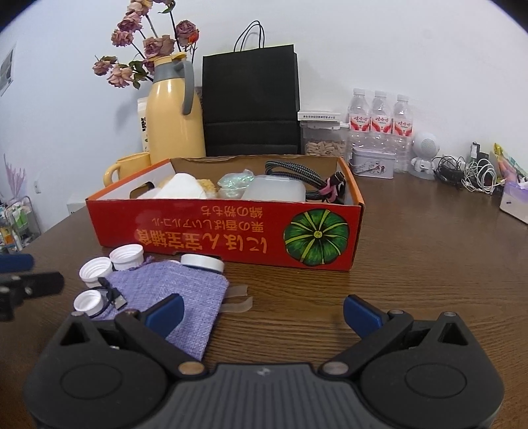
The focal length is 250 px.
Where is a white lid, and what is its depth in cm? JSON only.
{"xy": [202, 262], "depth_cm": 20.4}
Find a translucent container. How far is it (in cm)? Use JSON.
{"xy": [276, 188], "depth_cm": 25.2}
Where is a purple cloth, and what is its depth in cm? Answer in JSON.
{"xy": [199, 300], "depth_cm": 18.0}
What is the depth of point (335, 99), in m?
0.587
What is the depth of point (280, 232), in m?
0.221
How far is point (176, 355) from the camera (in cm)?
6.1
